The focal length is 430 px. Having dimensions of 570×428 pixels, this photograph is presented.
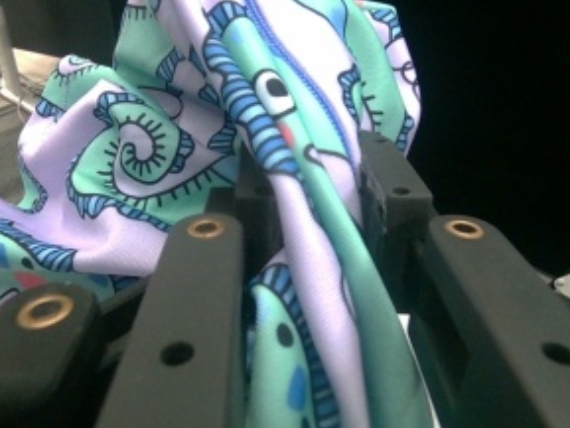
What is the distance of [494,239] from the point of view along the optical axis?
0.253 feet

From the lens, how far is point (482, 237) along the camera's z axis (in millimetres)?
78

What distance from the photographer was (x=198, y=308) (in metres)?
0.062

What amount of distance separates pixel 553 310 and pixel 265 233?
52 millimetres

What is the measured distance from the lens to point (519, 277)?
2.68 inches

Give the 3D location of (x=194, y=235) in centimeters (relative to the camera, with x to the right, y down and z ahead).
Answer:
(-1.7, 0.4, 7.8)

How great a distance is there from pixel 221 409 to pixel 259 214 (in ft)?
0.148

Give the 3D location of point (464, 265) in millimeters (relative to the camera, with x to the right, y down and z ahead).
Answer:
(30, 8, 71)

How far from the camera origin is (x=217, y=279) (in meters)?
0.068

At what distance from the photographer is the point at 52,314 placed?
64mm

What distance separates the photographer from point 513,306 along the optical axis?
0.062 meters

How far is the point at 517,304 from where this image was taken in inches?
2.47

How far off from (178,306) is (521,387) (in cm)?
4.6

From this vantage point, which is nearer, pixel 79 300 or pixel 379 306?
pixel 79 300

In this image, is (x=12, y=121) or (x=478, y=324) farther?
(x=12, y=121)

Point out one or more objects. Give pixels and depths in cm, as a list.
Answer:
- cloth (261, 139): 9.0 cm

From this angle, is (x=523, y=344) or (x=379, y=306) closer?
(x=523, y=344)

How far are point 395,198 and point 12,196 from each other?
1727mm
